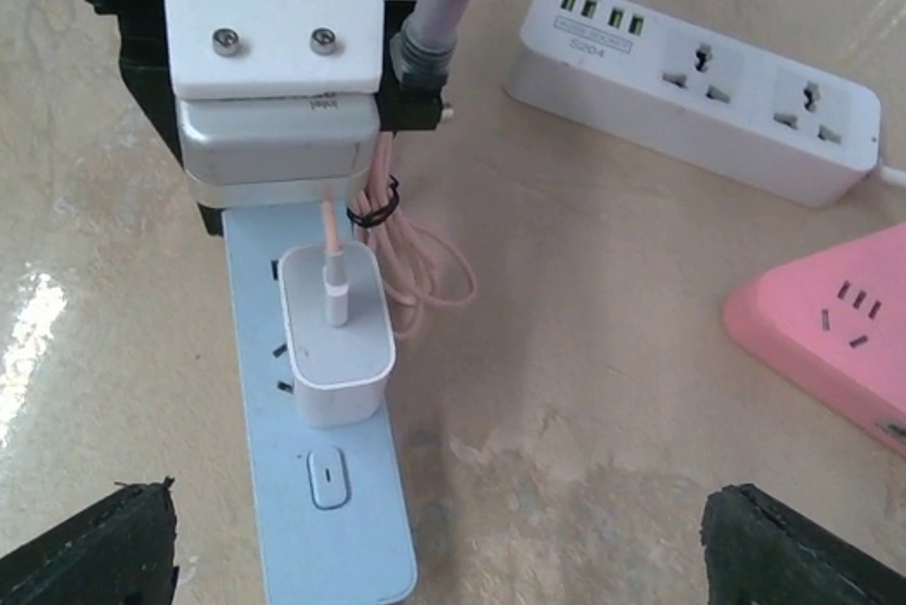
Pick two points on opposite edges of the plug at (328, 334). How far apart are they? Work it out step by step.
Real span: about 2.8 cm
Opposite edges: (286, 341), (391, 326)
Span in pixels = sqrt((391 - 286)^2 + (341 - 326)^2) = 106 px
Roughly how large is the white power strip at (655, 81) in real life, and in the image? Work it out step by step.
Real span: about 15.7 cm
Opposite edges: (522, 33), (877, 161)
Span in pixels = sqrt((877 - 522)^2 + (161 - 33)^2) = 377 px
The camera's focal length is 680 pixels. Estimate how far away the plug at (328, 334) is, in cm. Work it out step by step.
Distance from the camera = focal length * real span / span in pixels = 680 * 2.8 / 106 = 18.0 cm
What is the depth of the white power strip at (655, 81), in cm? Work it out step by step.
Distance from the camera = focal length * real span / span in pixels = 680 * 15.7 / 377 = 28.3 cm
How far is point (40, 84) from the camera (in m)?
0.282
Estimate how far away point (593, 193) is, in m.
0.292
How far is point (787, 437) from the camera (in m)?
0.257
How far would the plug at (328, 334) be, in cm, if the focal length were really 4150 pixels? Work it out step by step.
Distance from the camera = focal length * real span / span in pixels = 4150 * 2.8 / 106 = 109.6 cm
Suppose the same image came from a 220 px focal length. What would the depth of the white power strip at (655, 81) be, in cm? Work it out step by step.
Distance from the camera = focal length * real span / span in pixels = 220 * 15.7 / 377 = 9.2 cm
